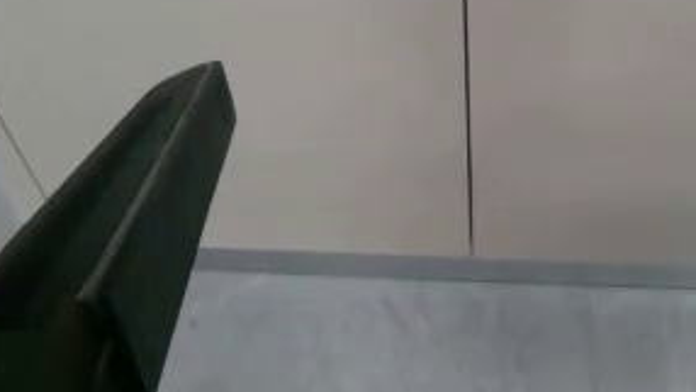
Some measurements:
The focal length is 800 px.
What distance is the point at (178, 25) from the camera at? Tell me briefly. -> Roughly 583 mm from the viewpoint.
What distance is the point at (66, 64) from the camera at? Tell me briefly. -> Roughly 628 mm from the viewpoint.
What distance is the point at (575, 20) from the camera at? Tell me briefly. -> Roughly 526 mm from the viewpoint.
What distance is the point at (543, 178) from the camera at? Tell me briefly. -> Roughly 647 mm from the viewpoint.
What distance is the point at (385, 18) from the camera at? Tell me briefly. -> Roughly 550 mm from the viewpoint.
What distance is the point at (385, 269) from the camera at? Tell me briefly. -> Roughly 848 mm from the viewpoint.
